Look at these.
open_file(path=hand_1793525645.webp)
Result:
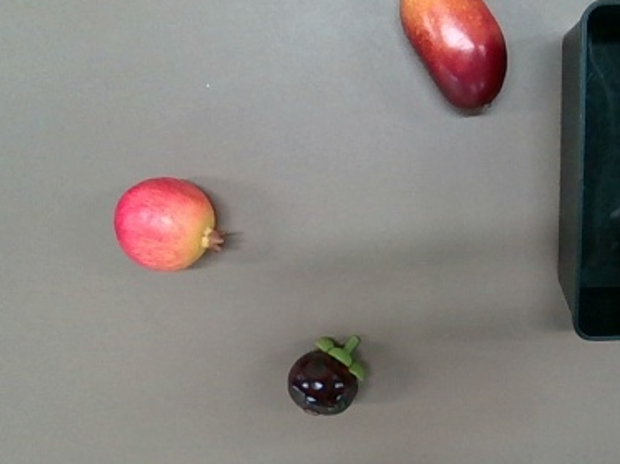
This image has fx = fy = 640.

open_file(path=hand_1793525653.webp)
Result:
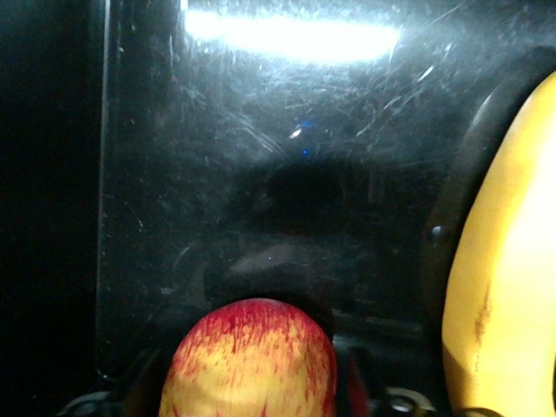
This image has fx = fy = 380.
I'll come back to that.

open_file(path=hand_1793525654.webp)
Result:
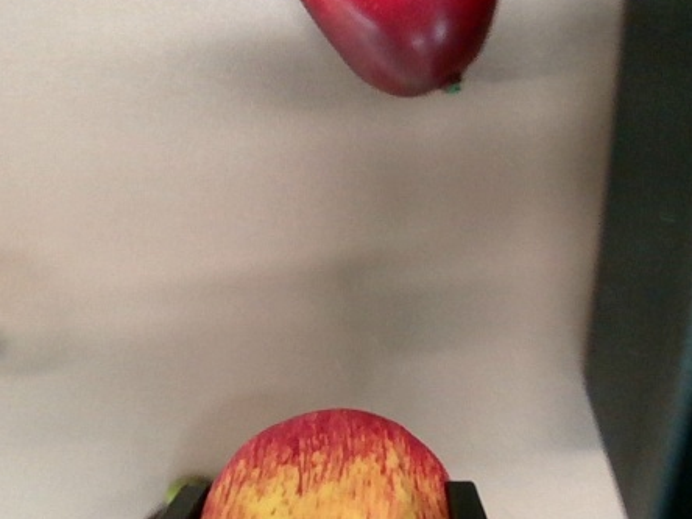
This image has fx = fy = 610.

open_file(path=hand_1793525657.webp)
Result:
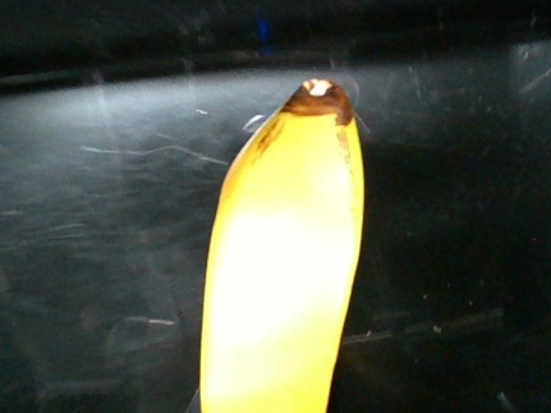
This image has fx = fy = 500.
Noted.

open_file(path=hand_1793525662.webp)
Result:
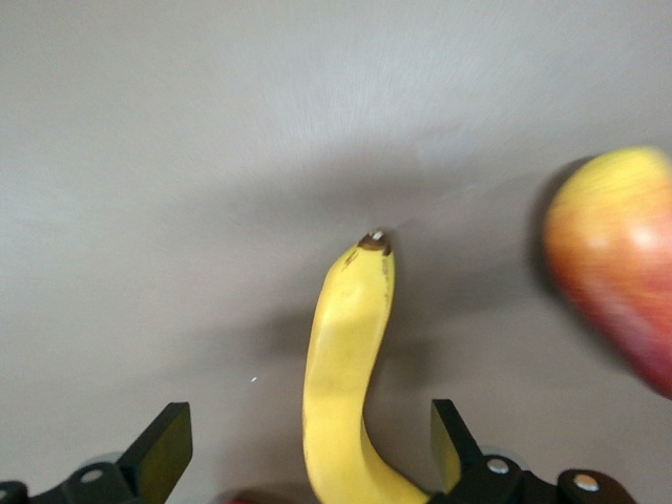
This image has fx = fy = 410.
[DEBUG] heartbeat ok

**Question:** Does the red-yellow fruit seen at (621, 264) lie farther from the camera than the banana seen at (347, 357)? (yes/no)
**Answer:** no

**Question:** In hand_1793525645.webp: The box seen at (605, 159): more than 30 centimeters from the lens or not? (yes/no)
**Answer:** yes

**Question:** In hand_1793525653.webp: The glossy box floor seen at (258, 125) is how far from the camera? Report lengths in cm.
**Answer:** 15.8

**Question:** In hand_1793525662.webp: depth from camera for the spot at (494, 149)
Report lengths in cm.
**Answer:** 19.3

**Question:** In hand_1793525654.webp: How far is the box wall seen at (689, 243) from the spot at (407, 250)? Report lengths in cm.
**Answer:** 12.2

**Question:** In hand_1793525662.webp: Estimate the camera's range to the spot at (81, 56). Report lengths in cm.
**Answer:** 19.6

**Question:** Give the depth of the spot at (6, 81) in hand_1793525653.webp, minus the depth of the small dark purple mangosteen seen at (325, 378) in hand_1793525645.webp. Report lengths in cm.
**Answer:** -41.9

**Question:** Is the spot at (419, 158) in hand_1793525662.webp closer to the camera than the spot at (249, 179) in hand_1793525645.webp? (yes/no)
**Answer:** yes

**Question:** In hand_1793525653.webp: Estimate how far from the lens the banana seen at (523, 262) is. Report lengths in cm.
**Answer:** 12.5

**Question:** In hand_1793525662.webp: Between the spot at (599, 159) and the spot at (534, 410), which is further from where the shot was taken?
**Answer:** spot at (534, 410)

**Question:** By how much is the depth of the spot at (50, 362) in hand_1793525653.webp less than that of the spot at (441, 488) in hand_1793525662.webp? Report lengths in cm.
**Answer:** 8.8

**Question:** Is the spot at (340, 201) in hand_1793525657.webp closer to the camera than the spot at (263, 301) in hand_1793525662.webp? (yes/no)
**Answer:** yes

